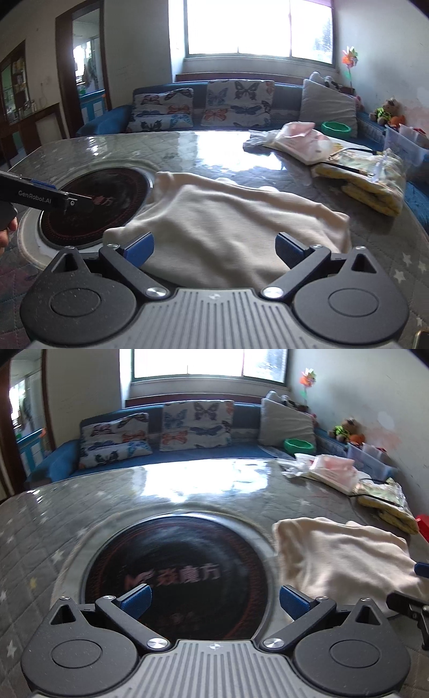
1. Can you estimate how far the spot at pixel (170, 264) is from the spot at pixel (56, 213) in cm? Roughly is fine. Leave out the unit.
25
2. Can you estimate how far the hob near (96, 198) is from the grey star-patterned table near (113, 150) in cm? Roughly is fine. Leave out the unit.
23
3. Can you estimate how far the spot at pixel (351, 227) is from the cream garment near (228, 223) in cm? Roughly is fine. Leave out the unit.
18
4. Can you estimate how far the spot at pixel (124, 129) is from the green bowl near (336, 128) in cm? Roughly is fine. Leave out the unit.
187
5. Can you estimate how far the spot at pixel (344, 242) is from the spot at pixel (318, 98) in cm? Roughly is fine. Leave out the unit.
177
